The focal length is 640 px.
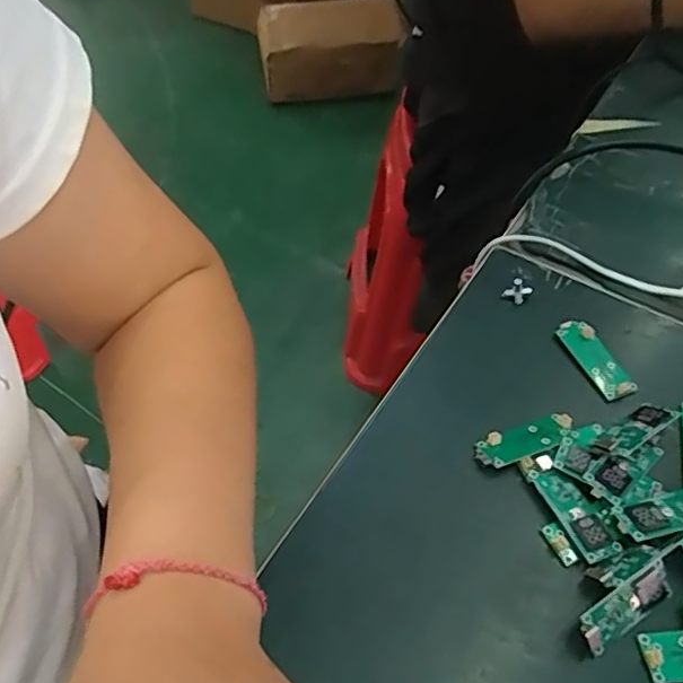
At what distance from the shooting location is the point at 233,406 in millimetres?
266

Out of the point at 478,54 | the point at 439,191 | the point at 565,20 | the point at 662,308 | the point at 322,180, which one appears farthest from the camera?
the point at 322,180

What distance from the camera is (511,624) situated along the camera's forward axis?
0.266m

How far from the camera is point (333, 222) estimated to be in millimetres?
1485

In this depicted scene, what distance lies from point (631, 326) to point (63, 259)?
0.966 ft

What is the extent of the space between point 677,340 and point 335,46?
5.080 ft

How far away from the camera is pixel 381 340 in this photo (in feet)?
3.877

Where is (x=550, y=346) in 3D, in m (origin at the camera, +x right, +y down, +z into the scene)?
(0.114, 0.003, 0.359)

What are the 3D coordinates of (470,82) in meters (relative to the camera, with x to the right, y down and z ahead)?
(0.137, -0.277, 0.718)

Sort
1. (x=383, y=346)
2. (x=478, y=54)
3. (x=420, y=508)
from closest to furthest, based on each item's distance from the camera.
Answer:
(x=420, y=508) < (x=478, y=54) < (x=383, y=346)

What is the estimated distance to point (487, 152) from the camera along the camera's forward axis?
2.448ft

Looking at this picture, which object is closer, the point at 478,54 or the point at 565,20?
the point at 565,20

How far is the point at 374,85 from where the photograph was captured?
67.35 inches

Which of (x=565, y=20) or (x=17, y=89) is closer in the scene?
(x=17, y=89)

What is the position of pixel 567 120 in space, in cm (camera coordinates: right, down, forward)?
(20.7, -20.2, 61.8)

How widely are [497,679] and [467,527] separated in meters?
0.065

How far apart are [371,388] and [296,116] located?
1.018 metres

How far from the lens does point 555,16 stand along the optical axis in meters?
0.617

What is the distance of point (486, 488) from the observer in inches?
12.10

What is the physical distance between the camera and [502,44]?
25.09 inches

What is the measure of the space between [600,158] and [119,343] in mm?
349

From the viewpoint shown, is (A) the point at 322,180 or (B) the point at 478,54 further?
(A) the point at 322,180

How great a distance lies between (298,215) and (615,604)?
4.480 ft
